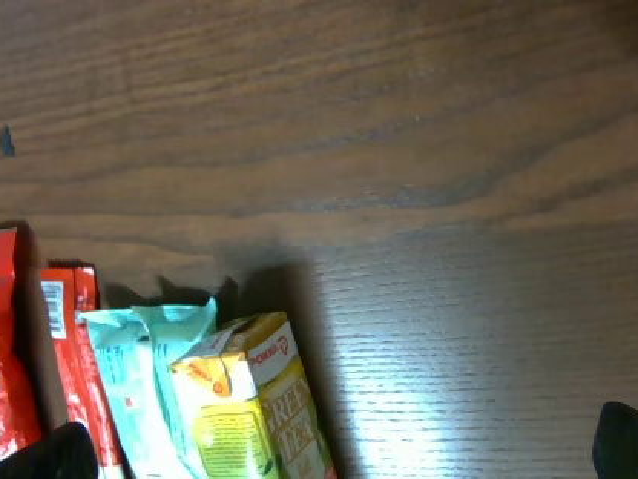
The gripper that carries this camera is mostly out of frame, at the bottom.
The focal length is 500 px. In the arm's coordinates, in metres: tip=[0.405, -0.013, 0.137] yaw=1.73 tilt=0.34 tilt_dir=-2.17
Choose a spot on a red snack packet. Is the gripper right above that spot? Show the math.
Red snack packet: at (68, 284)
Going straight down, the gripper lands at: (411, 289)
Offset right in the image ≈ -0.192 m
Offset up in the image ≈ -0.009 m
Image right, in the arm's axes = (cos(yaw), sin(yaw)) = (cos(1.73), sin(1.73)) = (-0.159, 0.987)
Image up, in the arm's axes = (-sin(yaw), cos(yaw)) = (-0.987, -0.159)
Move = offset right × image right + offset up × image up = -0.192 × (-0.159, 0.987) + (-0.009) × (-0.987, -0.159) = (0.039, -0.188) m
Goal = tip + move = (0.405, -0.013) + (0.039, -0.188) = (0.444, -0.201) m
Distance to move = √(0.039² + (-0.188)²) = 0.192 m
Lined up (within 0.02 m)? 0.192 ≥ 0.02, so no
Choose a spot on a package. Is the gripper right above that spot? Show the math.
Package: at (238, 376)
Going straight down, the gripper lands at: (411, 289)
Offset right in the image ≈ -0.066 m
Offset up in the image ≈ -0.030 m
Image right, in the arm's axes = (cos(yaw), sin(yaw)) = (cos(1.73), sin(1.73)) = (-0.159, 0.987)
Image up, in the arm's axes = (-sin(yaw), cos(yaw)) = (-0.987, -0.159)
Move = offset right × image right + offset up × image up = -0.066 × (-0.159, 0.987) + (-0.030) × (-0.987, -0.159) = (0.040, -0.060) m
Goal = tip + move = (0.405, -0.013) + (0.040, -0.060) = (0.445, -0.073) m
Distance to move = √(0.040² + (-0.060)²) = 0.072 m
Lined up (within 0.02 m)? 0.072 ≥ 0.02, so no
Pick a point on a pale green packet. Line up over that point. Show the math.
Pale green packet: at (143, 336)
Going straight down, the gripper lands at: (411, 289)
Offset right in the image ≈ -0.132 m
Offset up in the image ≈ -0.028 m
Image right, in the arm's axes = (cos(yaw), sin(yaw)) = (cos(1.73), sin(1.73)) = (-0.159, 0.987)
Image up, in the arm's axes = (-sin(yaw), cos(yaw)) = (-0.987, -0.159)
Move = offset right × image right + offset up × image up = -0.132 × (-0.159, 0.987) + (-0.028) × (-0.987, -0.159) = (0.049, -0.126) m
Goal = tip + move = (0.405, -0.013) + (0.049, -0.126) = (0.454, -0.139) m
Distance to move = √(0.049² + (-0.126)²) = 0.135 m
Lined up before the move (within 0.02 m)? 0.135 ≥ 0.02, so no
